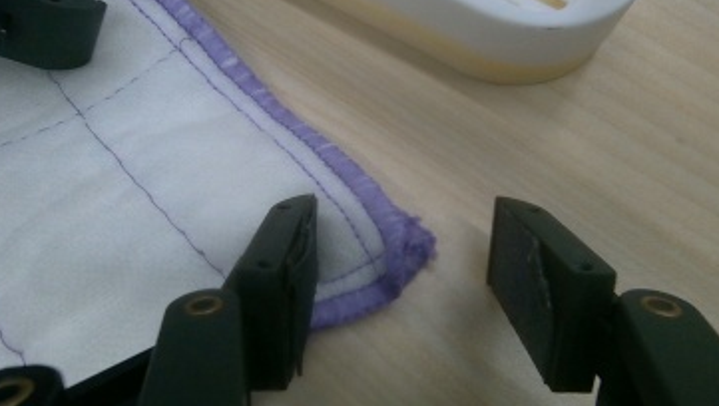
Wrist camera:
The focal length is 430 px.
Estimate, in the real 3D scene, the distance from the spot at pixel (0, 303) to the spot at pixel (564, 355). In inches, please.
roughly 4.2 in
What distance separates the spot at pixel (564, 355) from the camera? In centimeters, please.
Maybe 7.0 cm.
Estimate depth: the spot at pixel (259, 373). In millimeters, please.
Looks like 66 mm.
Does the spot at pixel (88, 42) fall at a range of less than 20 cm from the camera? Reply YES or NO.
YES
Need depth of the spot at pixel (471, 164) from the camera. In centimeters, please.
12.2 cm from the camera.
